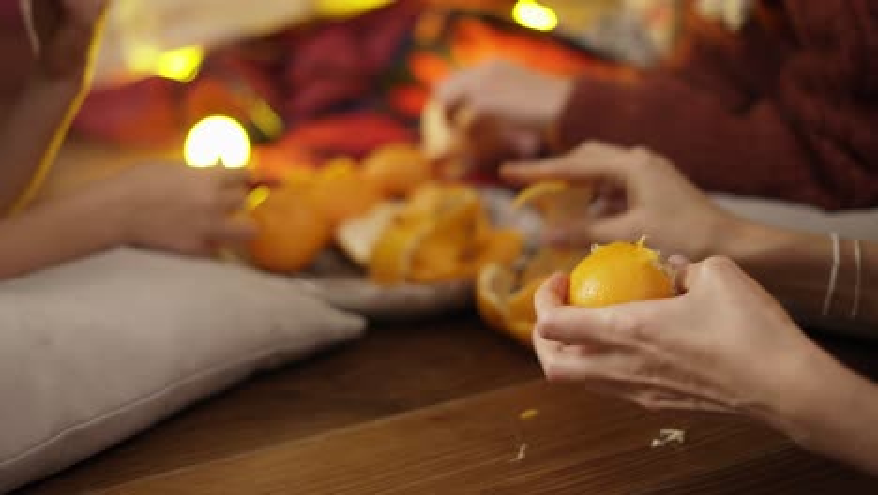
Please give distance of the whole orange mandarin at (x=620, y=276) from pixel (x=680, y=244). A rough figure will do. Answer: about 6 inches
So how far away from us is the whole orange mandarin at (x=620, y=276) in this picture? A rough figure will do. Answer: about 37 inches
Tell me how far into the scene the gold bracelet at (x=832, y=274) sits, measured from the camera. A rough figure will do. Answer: about 43 inches
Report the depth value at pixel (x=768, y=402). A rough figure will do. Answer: about 34 inches
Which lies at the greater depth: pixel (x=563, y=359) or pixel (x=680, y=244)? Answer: pixel (x=680, y=244)
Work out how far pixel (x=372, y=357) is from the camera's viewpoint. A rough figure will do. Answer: about 48 inches
